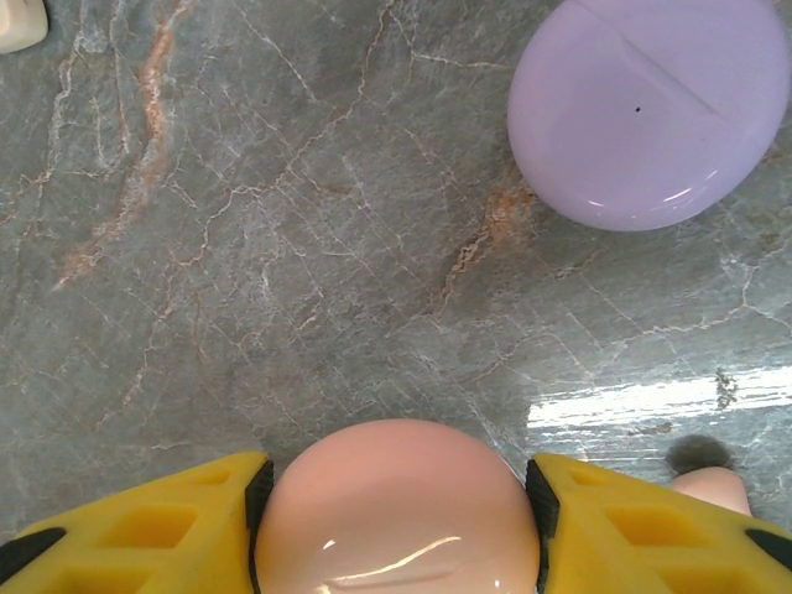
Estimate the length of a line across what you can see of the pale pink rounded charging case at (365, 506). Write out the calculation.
Actual span ≈ 4.2 cm
Edges: (269, 506), (530, 506)
Span in the image = 530 − 269 = 261 px
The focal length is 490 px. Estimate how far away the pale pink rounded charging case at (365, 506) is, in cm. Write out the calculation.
Distance = focal length × actual span / span in the image = 490 × 4.2 / 261 = 7.9 cm
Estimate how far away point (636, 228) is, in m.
0.100
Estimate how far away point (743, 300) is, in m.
0.112
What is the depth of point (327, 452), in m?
0.081
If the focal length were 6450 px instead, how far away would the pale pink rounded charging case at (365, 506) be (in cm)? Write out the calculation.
Distance = focal length × actual span / span in the image = 6450 × 4.2 / 261 = 103.8 cm
